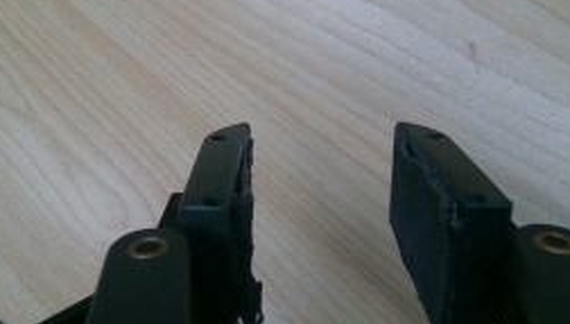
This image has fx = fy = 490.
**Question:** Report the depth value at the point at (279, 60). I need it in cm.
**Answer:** The distance from the camera to the point at (279, 60) is 15.3 centimetres.

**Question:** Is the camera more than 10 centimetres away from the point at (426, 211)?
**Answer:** no

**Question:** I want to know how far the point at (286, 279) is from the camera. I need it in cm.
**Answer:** The z-distance from the camera to the point at (286, 279) is 13.8 centimetres.

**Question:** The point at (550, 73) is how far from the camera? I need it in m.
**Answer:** Measured from the camera, the point at (550, 73) is 0.137 metres away.

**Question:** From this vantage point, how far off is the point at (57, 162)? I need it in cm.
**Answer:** The depth of the point at (57, 162) is 15.9 centimetres.

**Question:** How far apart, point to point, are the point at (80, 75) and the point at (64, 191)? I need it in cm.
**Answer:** The real-world distance between the point at (80, 75) and the point at (64, 191) is approximately 4.0 centimetres.

